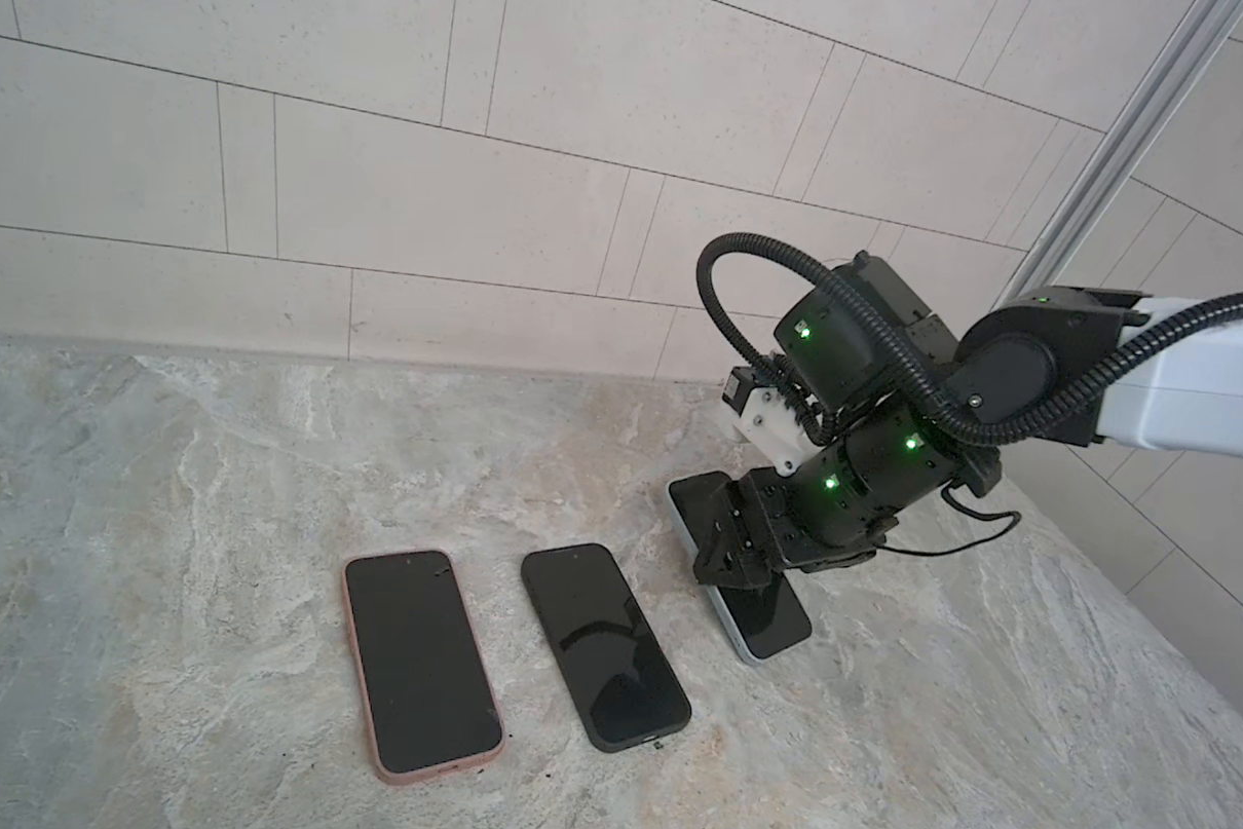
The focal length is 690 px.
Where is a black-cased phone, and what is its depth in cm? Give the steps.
Position in the image: (605, 648)
Opposite edges: (565, 546), (647, 742)
Size in pixels = sqrt((647 - 565)^2 + (742 - 546)^2) = 212 px
Actual size: about 14.8 cm
Depth = focal length * actual size / size in pixels = 690 * 14.8 / 212 = 48.2 cm
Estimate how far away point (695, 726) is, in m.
0.45
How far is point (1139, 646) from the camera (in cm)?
66.2
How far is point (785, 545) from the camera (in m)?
0.43
